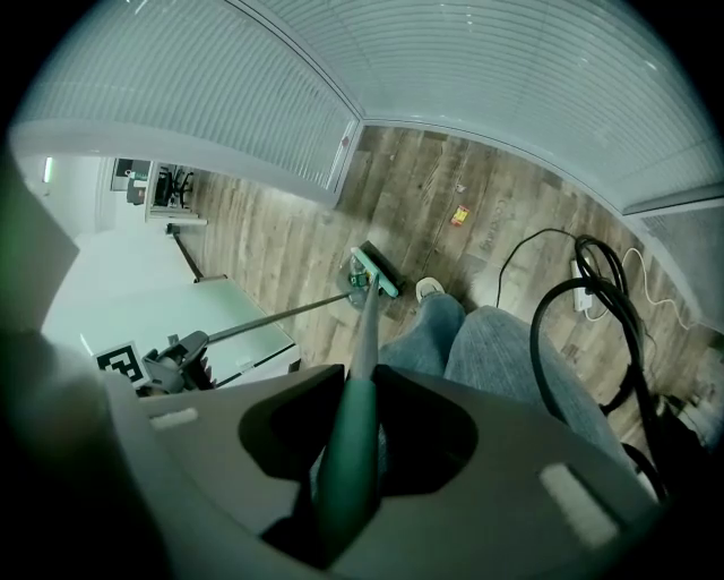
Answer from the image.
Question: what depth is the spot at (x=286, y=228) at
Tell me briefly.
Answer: 1.02 m, roughly.

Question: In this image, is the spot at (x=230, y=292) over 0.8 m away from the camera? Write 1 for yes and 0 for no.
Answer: 1

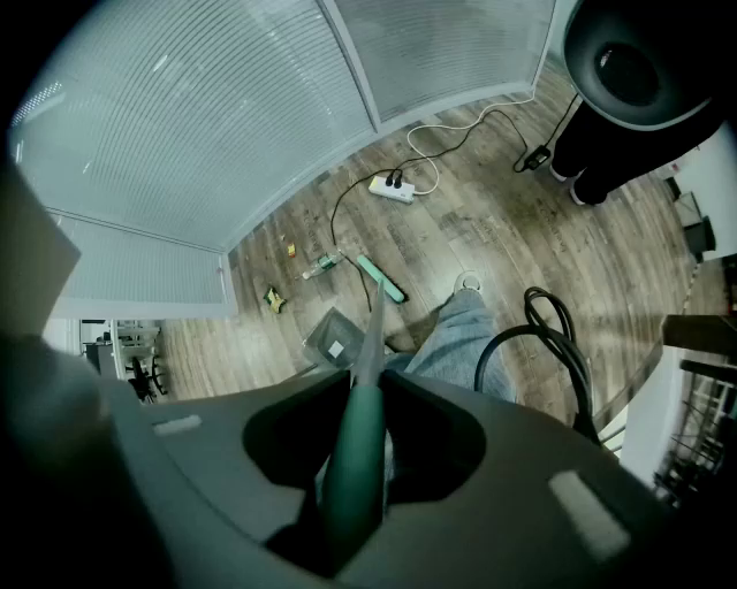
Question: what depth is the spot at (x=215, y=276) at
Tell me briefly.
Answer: 0.98 m, roughly.

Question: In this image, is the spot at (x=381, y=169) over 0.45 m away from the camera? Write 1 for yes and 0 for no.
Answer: 1

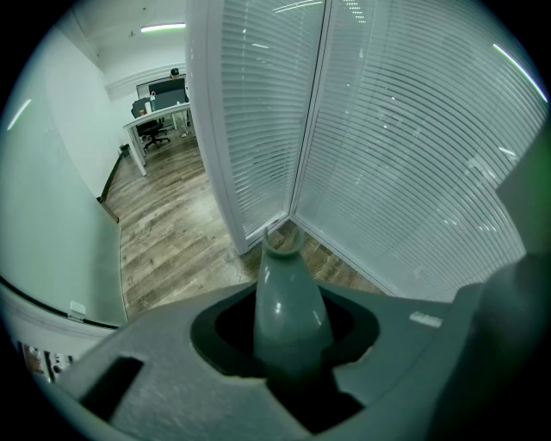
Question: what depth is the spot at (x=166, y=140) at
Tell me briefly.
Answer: 2.47 m, roughly.

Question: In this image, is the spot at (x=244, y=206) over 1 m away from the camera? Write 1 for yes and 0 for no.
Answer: 0

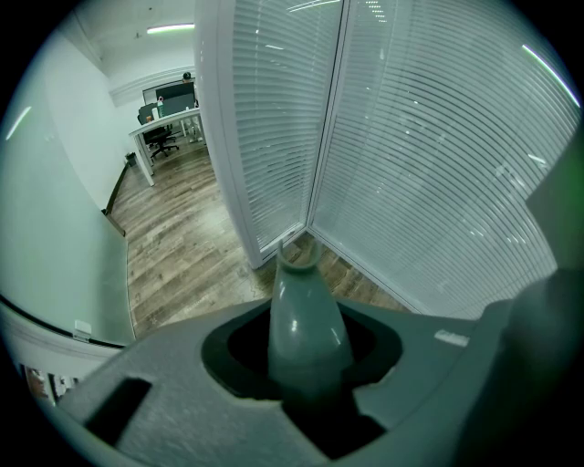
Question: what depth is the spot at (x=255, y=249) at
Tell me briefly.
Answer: 0.69 m, roughly.

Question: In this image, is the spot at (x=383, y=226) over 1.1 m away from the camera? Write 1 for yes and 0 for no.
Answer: 0

